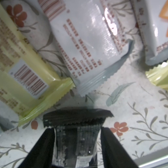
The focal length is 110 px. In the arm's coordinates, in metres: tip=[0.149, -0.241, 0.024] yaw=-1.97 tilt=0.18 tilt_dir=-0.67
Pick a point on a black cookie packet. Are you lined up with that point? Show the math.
Black cookie packet: at (77, 142)
Spot straight below the gripper: (76, 133)
Error right in the image ≈ -0.001 m
Error up in the image ≈ -0.001 m
Image right, in the arm's axes = (cos(yaw), sin(yaw)) = (cos(-1.97), sin(-1.97)) = (-0.389, -0.921)
Image up, in the arm's axes = (-sin(yaw), cos(yaw)) = (0.921, -0.389)
Move = error right × image right + error up × image up = -0.001 × (-0.389, -0.921) + (-0.001) × (0.921, -0.389) = (-0.001, 0.001) m
New position = tip + move = (0.149, -0.241) + (-0.001, 0.001) = (0.148, -0.240) m
Length of the move = √((-0.001)² + 0.001²) = 0.001 m
Lined up (within 0.02 m)? 0.001 < 0.02, so yes
